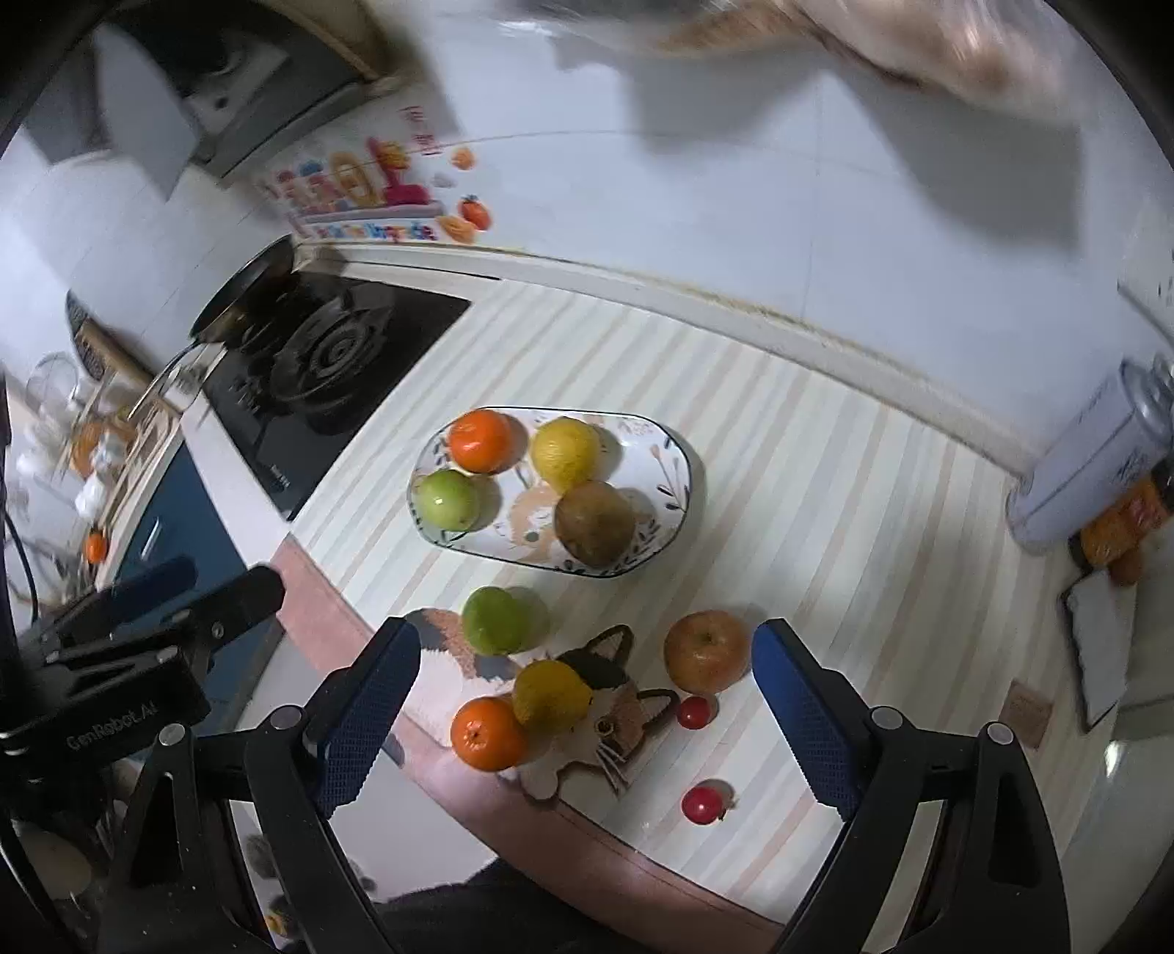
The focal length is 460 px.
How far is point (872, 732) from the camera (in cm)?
6.4
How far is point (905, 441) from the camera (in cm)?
36.3
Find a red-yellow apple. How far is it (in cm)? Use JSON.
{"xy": [706, 650], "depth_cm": 28.3}
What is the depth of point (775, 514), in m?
0.369
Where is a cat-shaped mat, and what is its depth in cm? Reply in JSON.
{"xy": [617, 709], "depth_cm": 33.0}
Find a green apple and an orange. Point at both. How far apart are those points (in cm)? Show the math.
Green apple: at (496, 621), depth ≈ 34.0 cm
Orange: at (489, 732), depth ≈ 29.9 cm
Gap across the image ≈ 7.7 cm
Depth gap = 34.0 - 29.9 = 4.1 cm
Distance = sqrt(gap across the image^2 + depth gap^2) = sqrt(7.7^2 + 4.1^2) = 8.7 cm
